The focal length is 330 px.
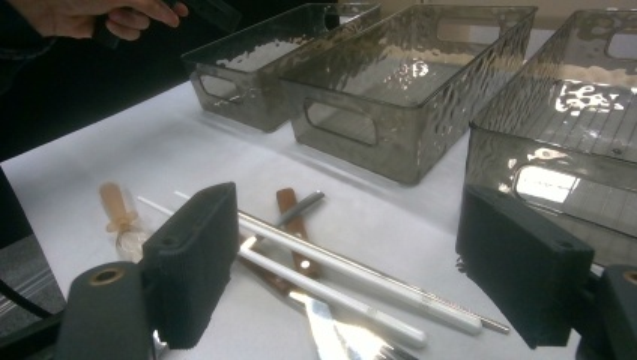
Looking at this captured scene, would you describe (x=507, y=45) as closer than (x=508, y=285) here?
No

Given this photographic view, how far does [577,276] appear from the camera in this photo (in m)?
0.067

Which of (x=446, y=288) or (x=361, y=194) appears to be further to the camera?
(x=361, y=194)

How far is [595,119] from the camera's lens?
12.35 inches

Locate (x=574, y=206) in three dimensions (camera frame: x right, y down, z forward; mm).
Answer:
(163, 17, 206)

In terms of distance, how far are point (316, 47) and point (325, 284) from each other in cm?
29.6

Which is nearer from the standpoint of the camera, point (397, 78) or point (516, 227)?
point (516, 227)

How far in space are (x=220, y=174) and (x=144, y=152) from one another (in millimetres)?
132

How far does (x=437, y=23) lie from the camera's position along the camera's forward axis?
0.440 meters

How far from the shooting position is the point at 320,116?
30.7 cm

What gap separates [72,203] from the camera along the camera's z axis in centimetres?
34.4

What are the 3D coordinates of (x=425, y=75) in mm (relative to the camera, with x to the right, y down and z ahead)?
(146, -141, 440)

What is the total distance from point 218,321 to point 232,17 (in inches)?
12.48

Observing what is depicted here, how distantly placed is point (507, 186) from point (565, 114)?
187 mm

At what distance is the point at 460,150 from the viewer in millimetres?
308

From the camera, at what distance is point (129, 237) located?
0.289m

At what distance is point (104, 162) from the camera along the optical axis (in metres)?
0.399

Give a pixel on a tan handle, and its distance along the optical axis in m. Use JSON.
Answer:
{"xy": [116, 206], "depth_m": 0.309}

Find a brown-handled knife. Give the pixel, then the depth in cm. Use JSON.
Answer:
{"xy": [287, 198], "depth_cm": 28.1}
